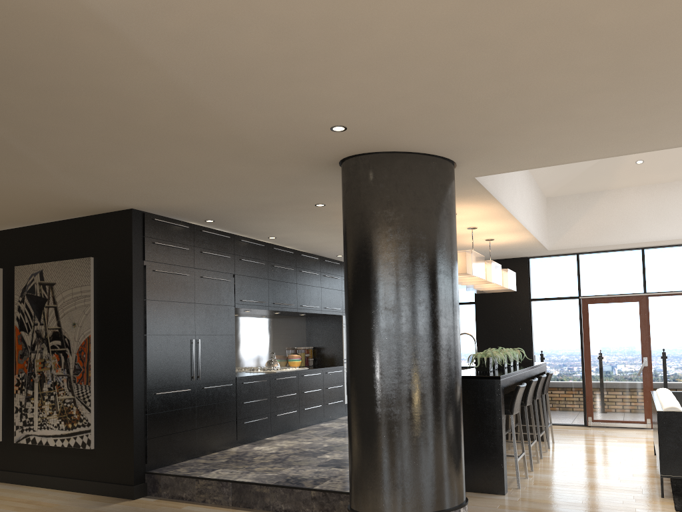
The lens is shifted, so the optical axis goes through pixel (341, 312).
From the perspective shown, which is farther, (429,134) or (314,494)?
(314,494)

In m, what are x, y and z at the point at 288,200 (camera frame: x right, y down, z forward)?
(-0.49, -1.04, 5.45)

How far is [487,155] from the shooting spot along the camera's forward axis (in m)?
4.26

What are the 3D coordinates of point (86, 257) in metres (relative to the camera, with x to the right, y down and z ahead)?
(-2.51, -0.54, 5.81)

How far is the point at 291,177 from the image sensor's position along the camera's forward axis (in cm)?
469

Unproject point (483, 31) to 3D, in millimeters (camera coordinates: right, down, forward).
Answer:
(619, -1215, 2547)

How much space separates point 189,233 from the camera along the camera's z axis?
629 centimetres

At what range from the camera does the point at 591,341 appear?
918cm

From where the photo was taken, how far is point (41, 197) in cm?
514

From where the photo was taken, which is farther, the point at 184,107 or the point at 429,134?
the point at 429,134

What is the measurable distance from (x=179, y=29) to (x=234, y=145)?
1440mm

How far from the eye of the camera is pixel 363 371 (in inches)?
161

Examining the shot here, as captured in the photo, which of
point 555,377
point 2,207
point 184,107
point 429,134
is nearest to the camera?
point 184,107

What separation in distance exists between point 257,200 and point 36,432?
333cm

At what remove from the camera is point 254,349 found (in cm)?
845

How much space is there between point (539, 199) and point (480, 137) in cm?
490

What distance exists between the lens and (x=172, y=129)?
3.61m

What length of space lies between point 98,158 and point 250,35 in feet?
6.75

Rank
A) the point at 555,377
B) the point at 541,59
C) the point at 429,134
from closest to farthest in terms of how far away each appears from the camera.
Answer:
1. the point at 541,59
2. the point at 429,134
3. the point at 555,377

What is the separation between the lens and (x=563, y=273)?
948cm

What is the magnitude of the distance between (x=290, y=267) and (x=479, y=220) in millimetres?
2758

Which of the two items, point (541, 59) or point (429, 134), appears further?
point (429, 134)

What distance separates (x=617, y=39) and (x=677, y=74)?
23.9 inches
